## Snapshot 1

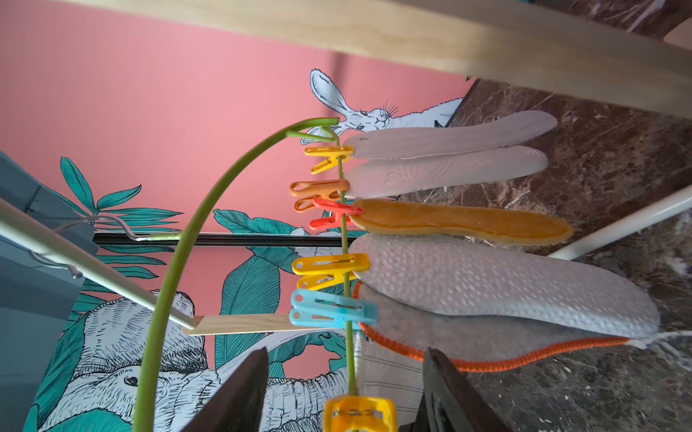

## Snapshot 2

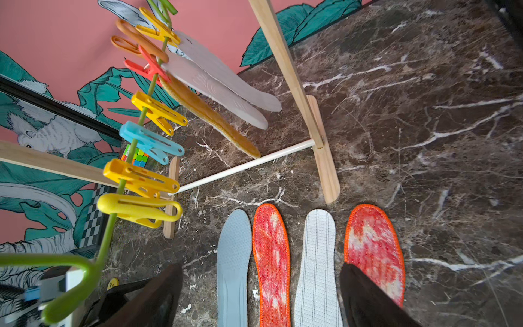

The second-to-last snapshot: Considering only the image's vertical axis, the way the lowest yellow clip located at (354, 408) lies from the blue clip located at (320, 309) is down.
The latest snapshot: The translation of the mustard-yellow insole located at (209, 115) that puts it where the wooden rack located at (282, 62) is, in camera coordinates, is 0.10 m to the right, 0.03 m up and 0.09 m back.
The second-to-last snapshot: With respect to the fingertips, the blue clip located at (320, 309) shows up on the left side of the frame.
